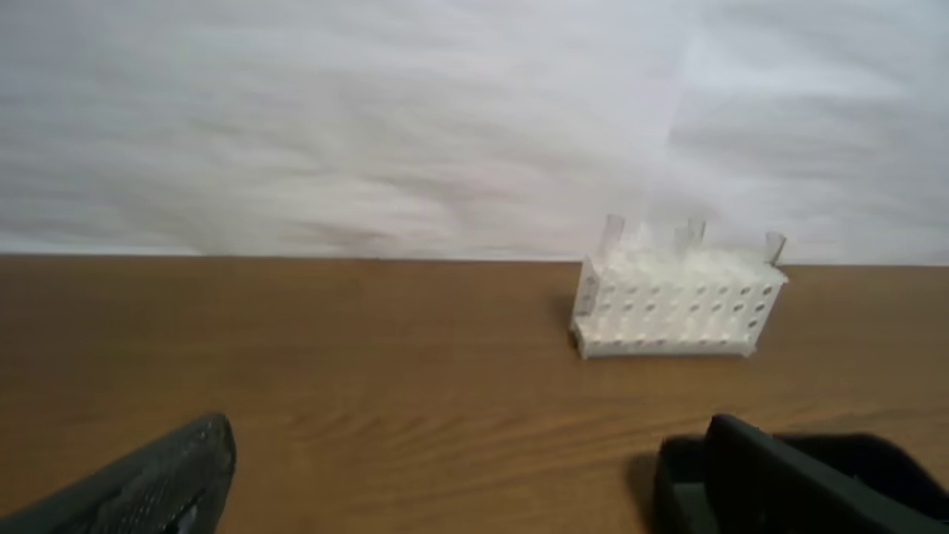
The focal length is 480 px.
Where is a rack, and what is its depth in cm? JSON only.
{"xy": [678, 303], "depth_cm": 44.4}
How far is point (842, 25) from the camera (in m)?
0.51
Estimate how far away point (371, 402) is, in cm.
39.9
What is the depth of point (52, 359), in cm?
42.2
